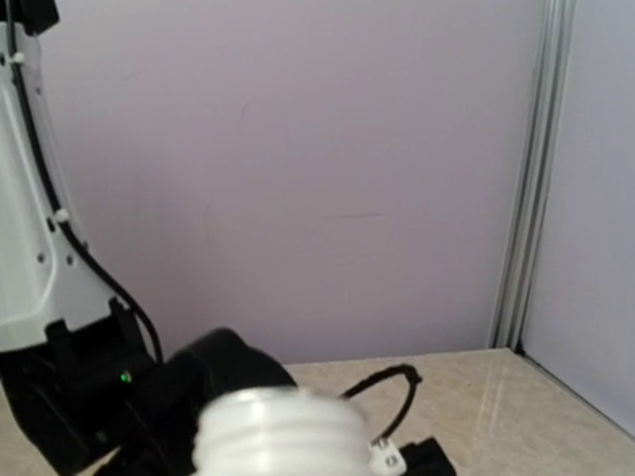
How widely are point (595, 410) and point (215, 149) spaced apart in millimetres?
561

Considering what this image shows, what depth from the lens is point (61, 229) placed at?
36.0 centimetres

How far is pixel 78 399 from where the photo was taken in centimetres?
33.8

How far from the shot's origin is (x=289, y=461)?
8.4 cm

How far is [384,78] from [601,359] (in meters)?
0.443

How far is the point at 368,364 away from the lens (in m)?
0.853

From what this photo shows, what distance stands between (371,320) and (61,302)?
61.4 cm

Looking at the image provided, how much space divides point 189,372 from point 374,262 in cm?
59.5

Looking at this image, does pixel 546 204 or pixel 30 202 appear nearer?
pixel 30 202

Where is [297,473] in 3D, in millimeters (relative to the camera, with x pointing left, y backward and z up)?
(2, -83, -29)

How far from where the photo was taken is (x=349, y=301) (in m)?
0.899

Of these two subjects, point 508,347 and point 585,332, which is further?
point 508,347

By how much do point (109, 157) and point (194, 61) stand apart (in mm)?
141

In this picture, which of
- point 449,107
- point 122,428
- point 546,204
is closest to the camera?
point 122,428

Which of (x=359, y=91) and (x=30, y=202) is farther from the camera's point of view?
(x=359, y=91)

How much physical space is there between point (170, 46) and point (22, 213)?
425 millimetres

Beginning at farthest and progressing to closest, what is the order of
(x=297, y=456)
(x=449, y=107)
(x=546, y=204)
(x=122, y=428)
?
(x=546, y=204), (x=449, y=107), (x=122, y=428), (x=297, y=456)

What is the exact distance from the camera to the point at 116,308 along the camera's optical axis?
0.381 meters

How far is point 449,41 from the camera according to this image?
2.764 feet

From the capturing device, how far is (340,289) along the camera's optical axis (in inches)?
34.96

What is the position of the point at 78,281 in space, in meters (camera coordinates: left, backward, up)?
(0.130, -0.363, -0.024)

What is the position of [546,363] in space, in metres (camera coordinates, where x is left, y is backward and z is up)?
(-0.323, -0.940, -0.176)

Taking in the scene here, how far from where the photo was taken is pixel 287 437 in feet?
0.284
